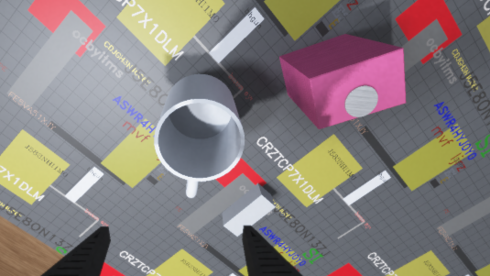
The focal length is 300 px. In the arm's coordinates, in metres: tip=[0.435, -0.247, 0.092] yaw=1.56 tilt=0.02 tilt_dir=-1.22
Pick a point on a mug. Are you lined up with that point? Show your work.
Mug: at (199, 131)
Where the gripper would land: (188, 125)
Error right in the image ≈ 0.011 m
Error up in the image ≈ -0.006 m
Image right, in the arm's axes = (cos(yaw), sin(yaw)) = (cos(1.56), sin(1.56)) = (0.011, 1.000)
Image up, in the arm's axes = (-sin(yaw), cos(yaw)) = (-1.000, 0.011)
Move = error right * image right + error up * image up = 0.011 * (0.011, 1.000) + (-0.006) * (-1.000, 0.011) = (0.006, 0.011) m
Target = tip + move = (0.435, -0.247) + (0.006, 0.011) = (0.441, -0.236) m
Distance to move = sqrt(0.006^2 + 0.011^2) = 0.013 m
Lined up (within 0.02 m)? 0.013 < 0.02, so yes
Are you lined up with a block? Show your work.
Block: at (247, 209)
Where the gripper would land: (188, 125)
Error right in the image ≈ 0.067 m
Error up in the image ≈ -0.092 m
Image right, in the arm's axes = (cos(yaw), sin(yaw)) = (cos(1.56), sin(1.56)) = (0.011, 1.000)
Image up, in the arm's axes = (-sin(yaw), cos(yaw)) = (-1.000, 0.011)
Move = error right * image right + error up * image up = 0.067 * (0.011, 1.000) + (-0.092) * (-1.000, 0.011) = (0.093, 0.066) m
Target = tip + move = (0.435, -0.247) + (0.093, 0.066) = (0.528, -0.181) m
Distance to move = sqrt(0.093^2 + 0.066^2) = 0.114 m
Lined up (within 0.02 m)? 0.114 >= 0.02, so no
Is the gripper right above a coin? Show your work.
Coin: at (361, 101)
Where the gripper would land: (188, 125)
Error right in the image ≈ 0.126 m
Error up in the image ≈ 0.056 m
Image right, in the arm's axes = (cos(yaw), sin(yaw)) = (cos(1.56), sin(1.56)) = (0.011, 1.000)
Image up, in the arm's axes = (-sin(yaw), cos(yaw)) = (-1.000, 0.011)
Move = error right * image right + error up * image up = 0.126 * (0.011, 1.000) + 0.056 * (-1.000, 0.011) = (-0.055, 0.127) m
Target = tip + move = (0.435, -0.247) + (-0.055, 0.127) = (0.380, -0.120) m
Distance to move = sqrt((-0.055)^2 + 0.127^2) = 0.138 m
Lined up (within 0.02 m)? 0.138 >= 0.02, so no
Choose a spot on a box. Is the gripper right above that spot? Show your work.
Box: at (341, 72)
Where the gripper would land: (188, 125)
Error right in the image ≈ 0.108 m
Error up in the image ≈ 0.076 m
Image right, in the arm's axes = (cos(yaw), sin(yaw)) = (cos(1.56), sin(1.56)) = (0.011, 1.000)
Image up, in the arm's axes = (-sin(yaw), cos(yaw)) = (-1.000, 0.011)
Move = error right * image right + error up * image up = 0.108 * (0.011, 1.000) + 0.076 * (-1.000, 0.011) = (-0.075, 0.109) m
Target = tip + move = (0.435, -0.247) + (-0.075, 0.109) = (0.360, -0.138) m
Distance to move = sqrt((-0.075)^2 + 0.109^2) = 0.132 m
Lined up (within 0.02 m)? 0.132 >= 0.02, so no
